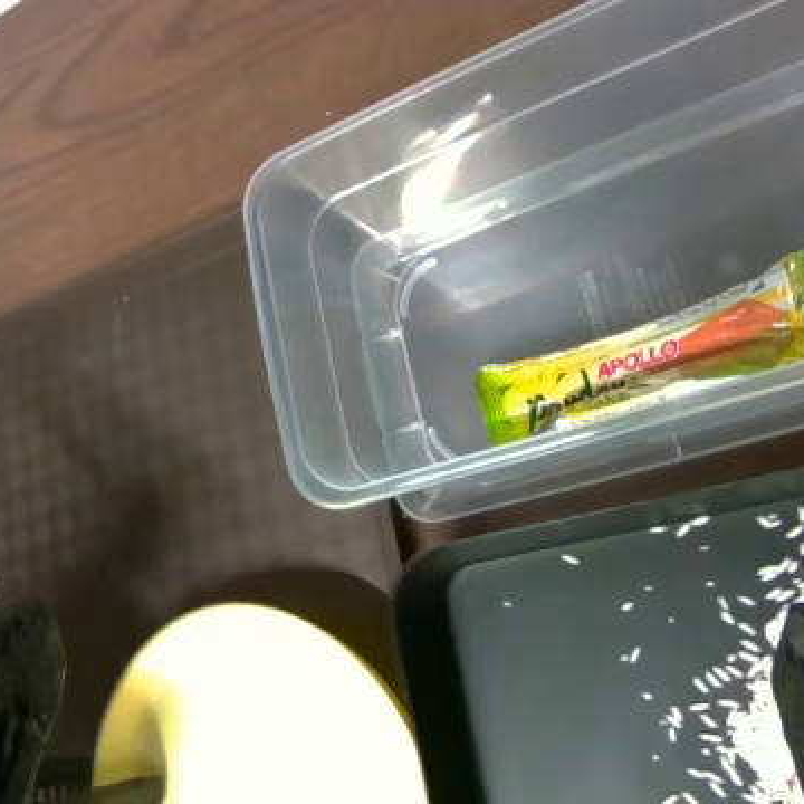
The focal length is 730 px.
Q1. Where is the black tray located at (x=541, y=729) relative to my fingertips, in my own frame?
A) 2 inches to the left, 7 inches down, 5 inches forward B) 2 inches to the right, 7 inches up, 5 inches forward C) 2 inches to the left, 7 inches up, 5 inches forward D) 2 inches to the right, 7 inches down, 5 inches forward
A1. D

